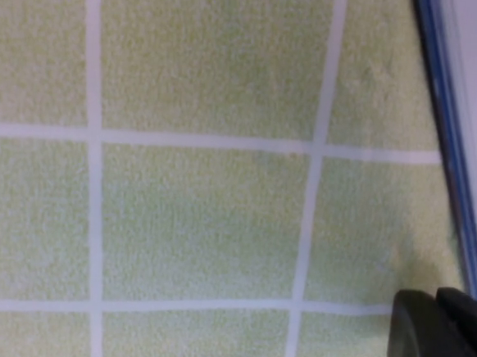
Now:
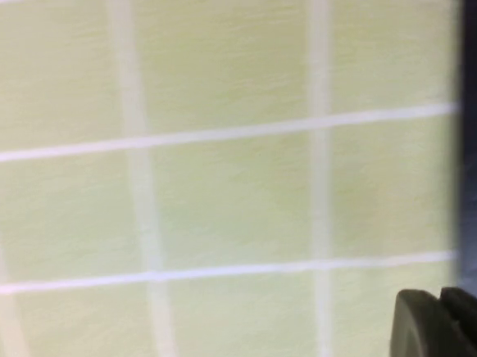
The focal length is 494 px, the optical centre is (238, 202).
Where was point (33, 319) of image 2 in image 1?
out of view
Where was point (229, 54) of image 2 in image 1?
out of view
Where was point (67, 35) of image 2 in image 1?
out of view
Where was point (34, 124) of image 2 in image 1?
out of view
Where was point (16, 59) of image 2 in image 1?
out of view
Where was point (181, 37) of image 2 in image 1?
out of view
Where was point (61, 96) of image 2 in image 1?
out of view
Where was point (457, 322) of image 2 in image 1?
on the gripper
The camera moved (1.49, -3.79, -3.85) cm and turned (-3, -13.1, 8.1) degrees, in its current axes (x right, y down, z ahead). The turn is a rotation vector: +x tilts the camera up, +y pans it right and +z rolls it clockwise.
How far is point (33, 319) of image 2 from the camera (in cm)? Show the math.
In image 1: out of view, so can't triangulate
Depth by eye ≈ 16.2 cm
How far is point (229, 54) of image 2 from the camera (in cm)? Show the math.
In image 1: out of view, so can't triangulate
Depth by eye ≈ 13.4 cm
